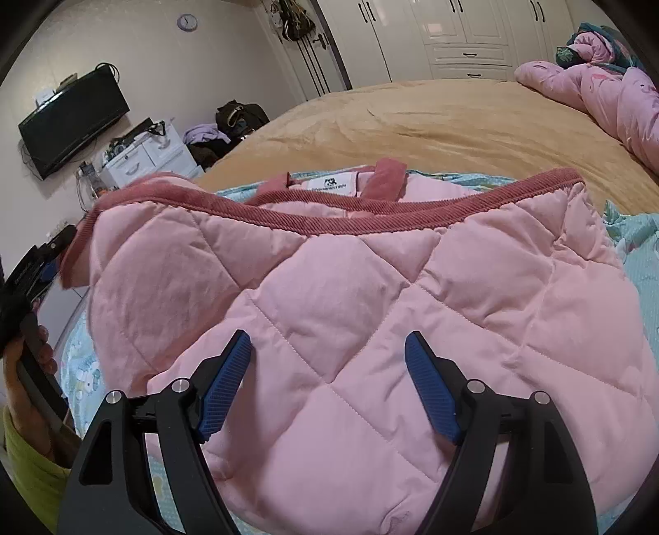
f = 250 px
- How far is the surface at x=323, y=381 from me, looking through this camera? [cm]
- Depth: 11.3 centimetres.
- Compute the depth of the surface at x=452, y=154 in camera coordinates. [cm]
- Estimated at 38.7 centimetres.
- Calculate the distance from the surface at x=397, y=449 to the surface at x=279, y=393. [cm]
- Estimated: 5.9 centimetres.
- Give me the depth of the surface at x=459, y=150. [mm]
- Around 390 millimetres.
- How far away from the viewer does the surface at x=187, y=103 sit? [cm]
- Its depth is about 157.7 centimetres.
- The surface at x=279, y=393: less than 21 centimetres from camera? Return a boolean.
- True
